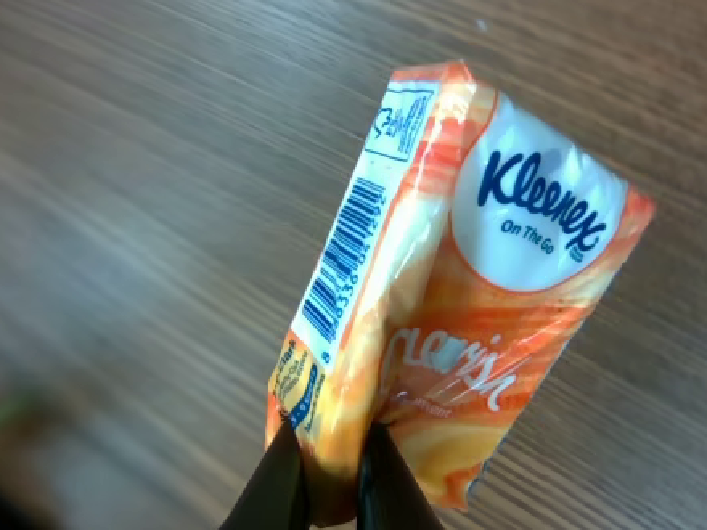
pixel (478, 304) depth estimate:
8.5cm
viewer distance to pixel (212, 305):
24.3cm
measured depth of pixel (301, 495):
7.5cm
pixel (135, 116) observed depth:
23.5cm
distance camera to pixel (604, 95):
17.4cm
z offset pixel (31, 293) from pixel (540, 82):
10.2cm
